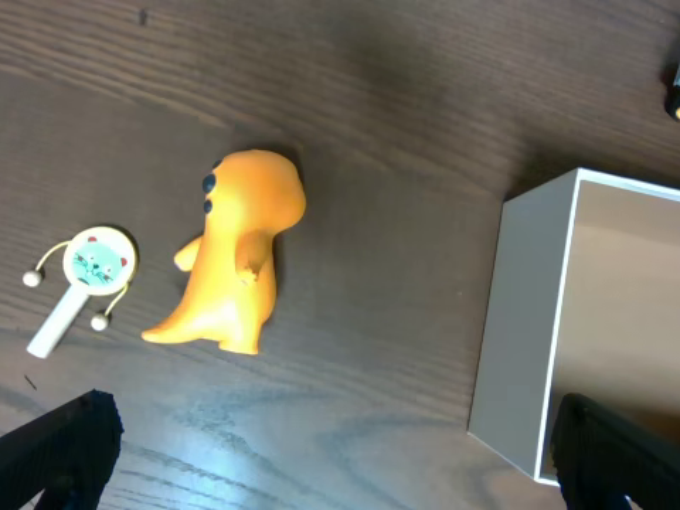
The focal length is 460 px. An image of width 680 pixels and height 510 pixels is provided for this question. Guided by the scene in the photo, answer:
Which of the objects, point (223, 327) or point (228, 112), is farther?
point (228, 112)

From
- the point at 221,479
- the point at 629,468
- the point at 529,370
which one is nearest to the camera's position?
the point at 629,468

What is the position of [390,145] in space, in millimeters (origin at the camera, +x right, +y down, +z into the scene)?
(40, -89, 374)

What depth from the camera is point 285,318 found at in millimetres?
350

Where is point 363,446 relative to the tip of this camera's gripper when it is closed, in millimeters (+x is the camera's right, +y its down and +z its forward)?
(20, 111, 252)

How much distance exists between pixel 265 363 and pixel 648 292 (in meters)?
0.317

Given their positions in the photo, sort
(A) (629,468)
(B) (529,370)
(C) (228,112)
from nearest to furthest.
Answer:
(A) (629,468)
(B) (529,370)
(C) (228,112)

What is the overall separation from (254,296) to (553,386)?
248 millimetres

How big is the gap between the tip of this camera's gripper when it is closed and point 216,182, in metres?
0.231

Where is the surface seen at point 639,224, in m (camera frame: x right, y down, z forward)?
(0.230, -0.023, 0.356)

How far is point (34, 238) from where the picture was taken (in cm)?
33.5

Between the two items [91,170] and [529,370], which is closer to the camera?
[529,370]

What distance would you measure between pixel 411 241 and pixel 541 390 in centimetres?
14.8

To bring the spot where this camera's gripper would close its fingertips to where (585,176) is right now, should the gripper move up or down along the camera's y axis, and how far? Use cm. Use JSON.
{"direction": "up", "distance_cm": 8.1}

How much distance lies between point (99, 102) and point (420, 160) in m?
0.256

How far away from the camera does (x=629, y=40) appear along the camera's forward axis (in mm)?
410

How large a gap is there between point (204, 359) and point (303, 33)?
0.271 metres

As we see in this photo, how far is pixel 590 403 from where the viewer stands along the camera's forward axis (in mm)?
85

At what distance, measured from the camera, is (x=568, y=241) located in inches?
10.73

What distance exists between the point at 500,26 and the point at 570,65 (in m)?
0.070

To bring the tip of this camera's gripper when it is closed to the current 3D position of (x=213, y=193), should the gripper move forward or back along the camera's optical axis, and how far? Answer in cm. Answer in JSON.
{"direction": "forward", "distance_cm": 20.3}

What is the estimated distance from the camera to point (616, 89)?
0.403 m

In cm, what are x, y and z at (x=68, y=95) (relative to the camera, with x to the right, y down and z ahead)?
(-21.0, -12.3, 34.9)

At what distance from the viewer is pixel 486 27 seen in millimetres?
395

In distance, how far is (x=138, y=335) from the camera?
33.6 cm

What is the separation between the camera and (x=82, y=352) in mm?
331
